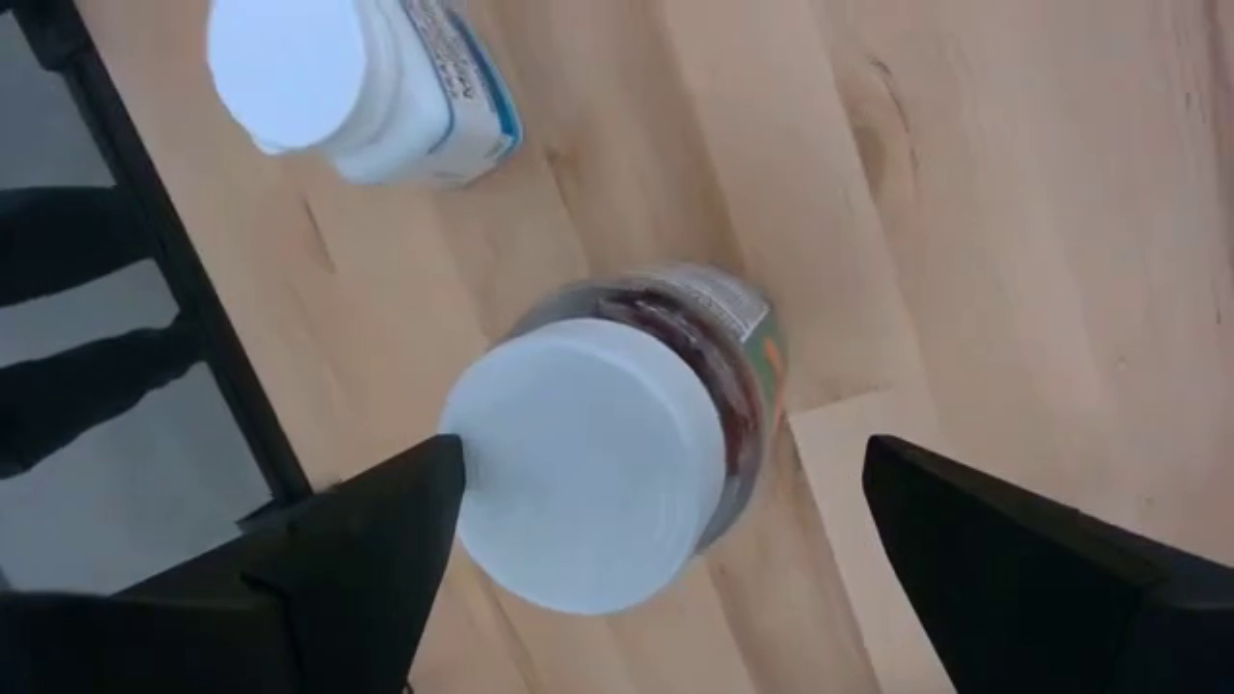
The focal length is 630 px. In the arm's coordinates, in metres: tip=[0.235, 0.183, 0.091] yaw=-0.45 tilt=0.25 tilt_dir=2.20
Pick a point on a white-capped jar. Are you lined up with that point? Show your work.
White-capped jar: pixel (608, 453)
Going straight down, the gripper lands at: (674, 458)
Error right in the picture ≈ -0.009 m
Error up in the picture ≈ 0.005 m
Picture right, in the arm's axes = (cos(yaw), sin(yaw)) = (cos(-0.45), sin(-0.45)) = (0.900, -0.435)
Picture up, in the arm's axes = (-sin(yaw), cos(yaw)) = (0.435, 0.900)
Move = error right × picture right + error up × picture up = -0.009 × (0.900, -0.435) + 0.005 × (0.435, 0.900) = (-0.006, 0.008) m
Goal = tip + move = (0.235, 0.183) + (-0.006, 0.008) = (0.229, 0.191) m
Length of the move = √((-0.006)² + 0.008²) = 0.010 m
Lined up (within 0.02 m)? 0.010 < 0.02, so yes
